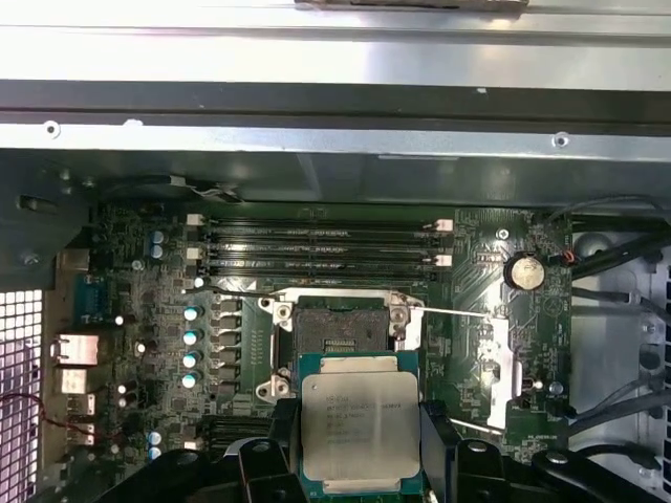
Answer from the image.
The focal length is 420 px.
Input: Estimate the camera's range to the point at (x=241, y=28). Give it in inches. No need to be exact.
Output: 11 inches.
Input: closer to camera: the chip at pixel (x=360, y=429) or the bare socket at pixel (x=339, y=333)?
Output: The chip.
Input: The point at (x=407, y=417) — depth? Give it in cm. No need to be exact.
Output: 15 centimetres.
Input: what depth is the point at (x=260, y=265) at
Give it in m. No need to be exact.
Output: 0.26 metres.
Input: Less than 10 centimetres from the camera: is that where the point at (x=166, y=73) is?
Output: No.
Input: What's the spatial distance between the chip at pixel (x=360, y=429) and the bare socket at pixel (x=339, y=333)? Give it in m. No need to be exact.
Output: 0.10 metres.
